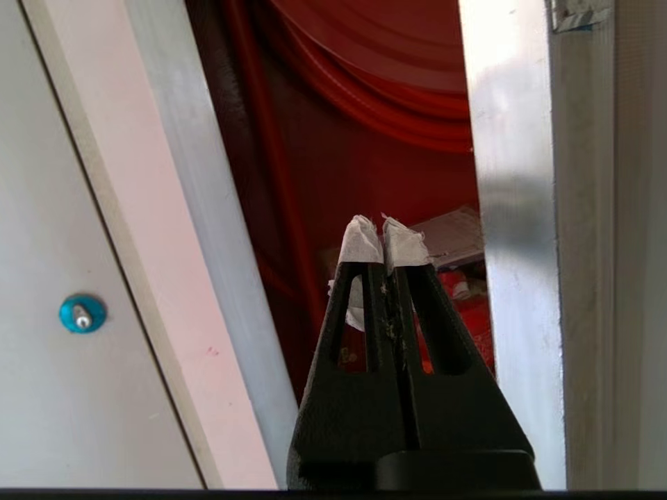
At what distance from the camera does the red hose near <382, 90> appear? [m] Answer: approximately 0.430 m
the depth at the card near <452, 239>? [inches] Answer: approximately 18.3 in
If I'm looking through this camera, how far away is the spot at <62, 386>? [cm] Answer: approximately 55.3 cm
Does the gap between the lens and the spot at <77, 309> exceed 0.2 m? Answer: yes
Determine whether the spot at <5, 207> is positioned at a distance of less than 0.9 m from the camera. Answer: yes
